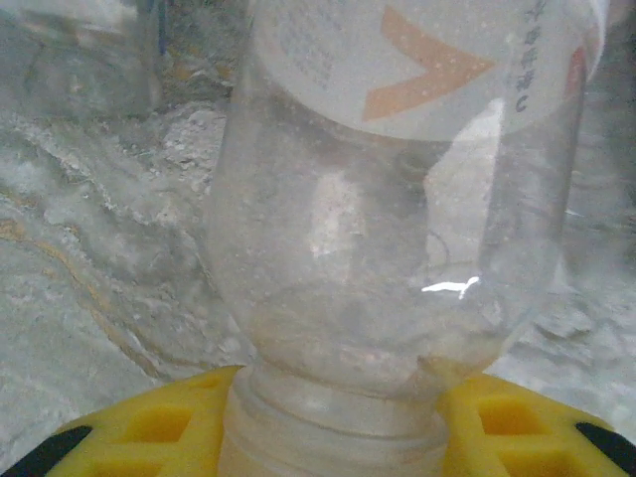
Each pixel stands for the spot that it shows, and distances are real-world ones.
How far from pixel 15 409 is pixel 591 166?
0.277m

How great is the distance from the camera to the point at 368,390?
2.62 inches

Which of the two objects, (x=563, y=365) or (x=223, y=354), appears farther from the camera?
(x=563, y=365)

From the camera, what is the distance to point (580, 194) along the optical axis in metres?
0.208

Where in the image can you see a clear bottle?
(397,248)

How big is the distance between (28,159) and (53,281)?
4.1cm

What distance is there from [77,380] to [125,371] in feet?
0.048

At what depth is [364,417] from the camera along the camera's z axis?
6.3 cm

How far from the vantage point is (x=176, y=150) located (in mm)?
142

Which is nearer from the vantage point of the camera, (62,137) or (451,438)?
(451,438)

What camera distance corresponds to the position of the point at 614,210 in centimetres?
21.6

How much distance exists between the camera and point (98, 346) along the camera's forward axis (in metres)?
0.131

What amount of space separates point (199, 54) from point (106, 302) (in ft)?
0.316

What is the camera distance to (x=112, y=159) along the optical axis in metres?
0.135

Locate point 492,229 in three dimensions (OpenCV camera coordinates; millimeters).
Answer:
(77, -5, 176)

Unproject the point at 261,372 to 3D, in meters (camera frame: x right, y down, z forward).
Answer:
(-0.011, 0.025, 0.072)

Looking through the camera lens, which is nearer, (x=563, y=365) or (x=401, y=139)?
(x=401, y=139)

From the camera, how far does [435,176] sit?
0.168 meters
